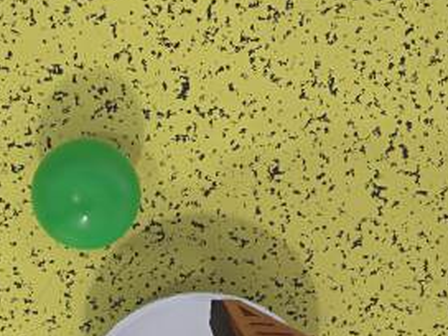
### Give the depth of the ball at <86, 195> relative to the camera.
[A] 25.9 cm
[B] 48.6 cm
[A]

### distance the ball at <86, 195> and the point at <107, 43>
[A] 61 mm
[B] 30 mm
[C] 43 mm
[A]

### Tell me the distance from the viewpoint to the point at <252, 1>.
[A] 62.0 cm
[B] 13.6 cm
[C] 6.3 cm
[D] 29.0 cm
[D]

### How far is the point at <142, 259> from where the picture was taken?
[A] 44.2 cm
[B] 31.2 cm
[B]

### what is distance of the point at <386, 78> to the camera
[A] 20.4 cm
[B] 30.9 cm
[B]

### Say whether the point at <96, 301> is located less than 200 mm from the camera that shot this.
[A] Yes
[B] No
[B]

